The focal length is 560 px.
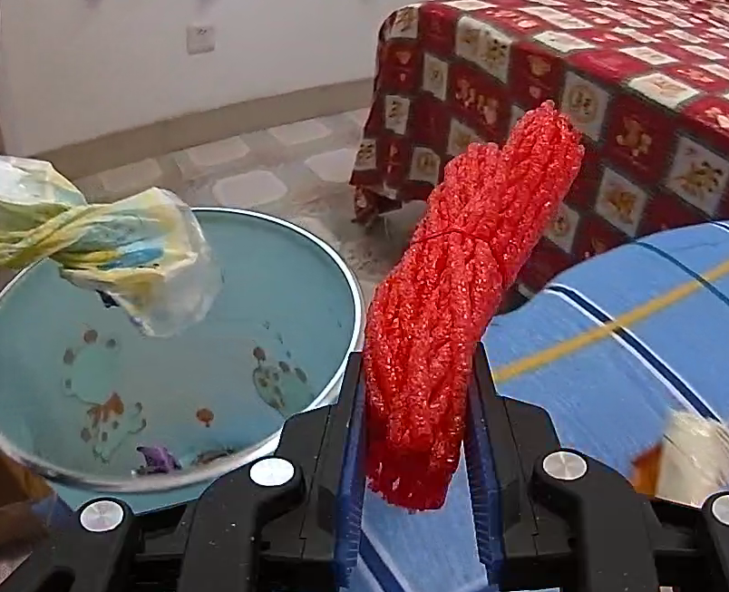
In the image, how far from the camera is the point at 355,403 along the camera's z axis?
0.332 ft

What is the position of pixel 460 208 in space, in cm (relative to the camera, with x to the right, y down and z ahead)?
(2.3, -2.1, 13.4)

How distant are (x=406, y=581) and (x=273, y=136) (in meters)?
1.796

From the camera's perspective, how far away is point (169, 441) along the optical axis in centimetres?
45.0

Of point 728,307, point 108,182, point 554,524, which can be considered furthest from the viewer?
point 108,182

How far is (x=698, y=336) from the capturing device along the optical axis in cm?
25.0

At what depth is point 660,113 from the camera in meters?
0.595

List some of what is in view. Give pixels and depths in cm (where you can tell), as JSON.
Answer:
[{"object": "trash bin", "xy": [161, 356], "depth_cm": 41.6}, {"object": "red mesh net bag", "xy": [471, 300]}]

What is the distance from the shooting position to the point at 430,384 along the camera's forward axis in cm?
10.4

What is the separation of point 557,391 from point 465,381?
0.459 feet

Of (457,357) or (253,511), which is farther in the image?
(457,357)

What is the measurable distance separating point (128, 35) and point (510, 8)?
3.796 ft

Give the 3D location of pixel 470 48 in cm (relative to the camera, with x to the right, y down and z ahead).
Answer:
(17.5, -41.3, 86.0)

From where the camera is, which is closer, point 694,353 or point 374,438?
point 374,438

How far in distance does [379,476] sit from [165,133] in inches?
71.05

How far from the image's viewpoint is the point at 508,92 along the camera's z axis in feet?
2.696

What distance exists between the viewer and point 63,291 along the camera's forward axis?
0.339m

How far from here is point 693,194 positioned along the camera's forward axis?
23.39 inches
